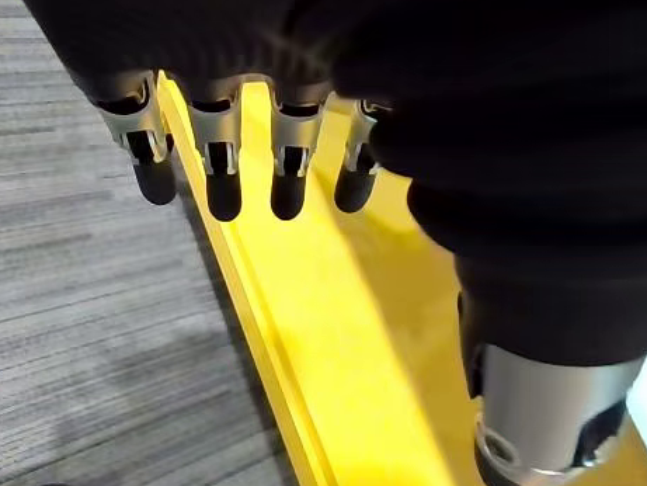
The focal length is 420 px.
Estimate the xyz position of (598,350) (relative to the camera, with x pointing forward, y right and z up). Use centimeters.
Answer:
(6.9, 4.4, -1.7)

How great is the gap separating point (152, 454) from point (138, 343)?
0.144 m

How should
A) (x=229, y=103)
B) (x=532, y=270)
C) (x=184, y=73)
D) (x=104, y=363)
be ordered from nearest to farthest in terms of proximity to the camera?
1. (x=532, y=270)
2. (x=184, y=73)
3. (x=229, y=103)
4. (x=104, y=363)

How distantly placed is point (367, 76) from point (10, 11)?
88.7 centimetres

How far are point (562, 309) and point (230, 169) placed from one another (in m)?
0.130

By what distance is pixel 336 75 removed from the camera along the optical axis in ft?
0.218

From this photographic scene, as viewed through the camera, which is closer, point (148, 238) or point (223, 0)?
point (223, 0)

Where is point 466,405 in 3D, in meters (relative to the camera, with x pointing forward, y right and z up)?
(0.457, 0.155, -0.177)

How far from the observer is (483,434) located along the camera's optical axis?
112 millimetres

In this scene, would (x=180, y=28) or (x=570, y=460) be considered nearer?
(x=180, y=28)

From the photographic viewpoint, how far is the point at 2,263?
0.534m

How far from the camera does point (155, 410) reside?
1.753 ft

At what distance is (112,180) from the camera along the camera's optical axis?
0.640 metres

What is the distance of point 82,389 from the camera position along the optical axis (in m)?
0.511

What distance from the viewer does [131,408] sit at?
525mm

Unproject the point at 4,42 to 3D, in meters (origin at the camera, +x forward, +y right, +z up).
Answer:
(0.664, -0.503, 0.314)

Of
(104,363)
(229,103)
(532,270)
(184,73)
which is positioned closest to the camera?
(532,270)

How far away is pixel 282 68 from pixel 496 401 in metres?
0.086

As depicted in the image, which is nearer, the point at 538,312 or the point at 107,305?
the point at 538,312

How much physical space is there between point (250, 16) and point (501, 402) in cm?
9.3

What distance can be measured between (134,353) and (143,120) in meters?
0.507

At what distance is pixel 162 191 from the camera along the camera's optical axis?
159mm

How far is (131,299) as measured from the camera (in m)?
0.578
